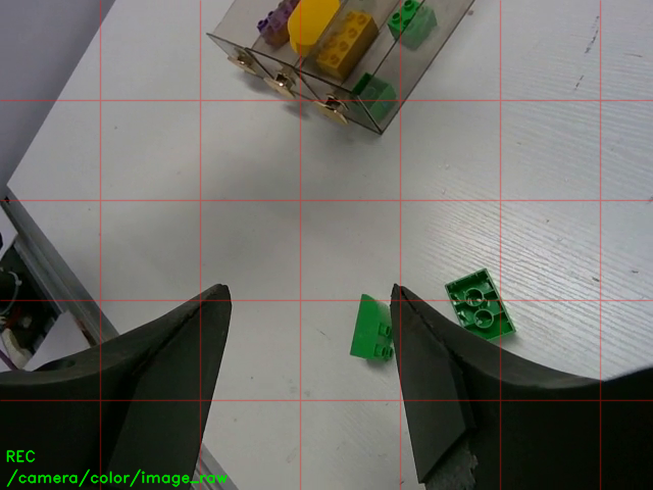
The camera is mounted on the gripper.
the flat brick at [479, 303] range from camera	0.276 m
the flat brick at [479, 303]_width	0.031 m
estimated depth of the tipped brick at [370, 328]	0.299 m
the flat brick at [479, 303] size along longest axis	0.046 m
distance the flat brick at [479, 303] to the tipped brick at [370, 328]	0.080 m
